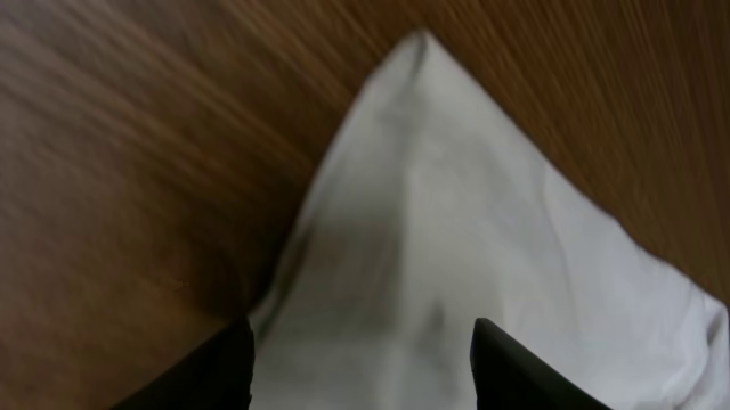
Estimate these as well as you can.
Question: Tell me the sideways offset of the white fabric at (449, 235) relative to the end effector. Answer in centimeters. Tell me briefly.
Answer: For the white fabric: 3.1 cm right.

Question: How far should I advance the hand so its fingertips are level with the white fabric in centimeters? Tell me briefly.
Answer: Approx. 4.6 cm.

Question: How much should the hand move up or down, in its own frame, to line up with the white fabric in centimeters? Tell me briefly.
Answer: Move 0.3 cm up.

